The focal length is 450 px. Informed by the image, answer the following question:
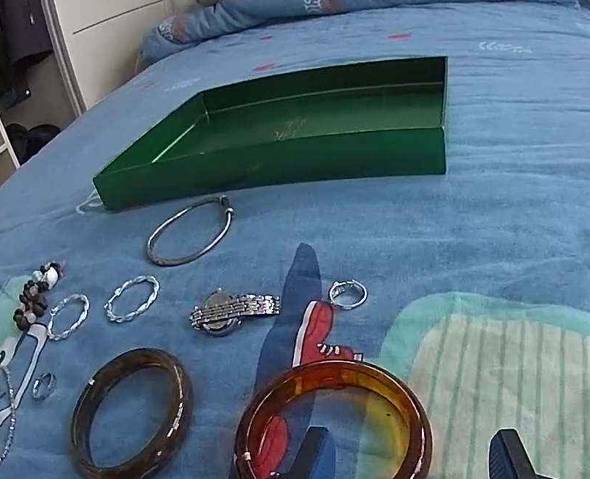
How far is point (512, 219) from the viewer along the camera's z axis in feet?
0.77

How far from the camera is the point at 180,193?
364mm

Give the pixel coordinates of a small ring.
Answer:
(348, 294)

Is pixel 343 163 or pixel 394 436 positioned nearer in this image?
pixel 394 436

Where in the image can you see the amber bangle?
[331, 446]

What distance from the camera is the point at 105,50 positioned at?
63.53 inches

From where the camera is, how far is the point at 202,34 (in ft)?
4.62

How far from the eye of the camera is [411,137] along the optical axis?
283mm

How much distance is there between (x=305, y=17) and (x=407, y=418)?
1.41m

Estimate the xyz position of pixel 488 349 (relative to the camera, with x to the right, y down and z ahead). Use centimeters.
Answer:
(8.0, 4.5, 17.2)

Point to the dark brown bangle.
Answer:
[129, 420]

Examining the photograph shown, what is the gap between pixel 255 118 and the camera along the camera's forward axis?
48.7cm

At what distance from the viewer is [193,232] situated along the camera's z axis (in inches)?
12.48

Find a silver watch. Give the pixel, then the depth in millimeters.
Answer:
[232, 307], 226 millimeters

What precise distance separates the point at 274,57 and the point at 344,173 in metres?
0.60

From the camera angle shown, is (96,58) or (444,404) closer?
(444,404)

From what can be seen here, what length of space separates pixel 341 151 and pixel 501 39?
0.54 meters

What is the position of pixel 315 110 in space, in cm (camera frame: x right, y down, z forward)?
(1.6, -13.5, 45.9)

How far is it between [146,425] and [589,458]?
0.633ft

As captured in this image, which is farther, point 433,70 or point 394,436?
point 433,70

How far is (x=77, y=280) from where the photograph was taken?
1.071 ft
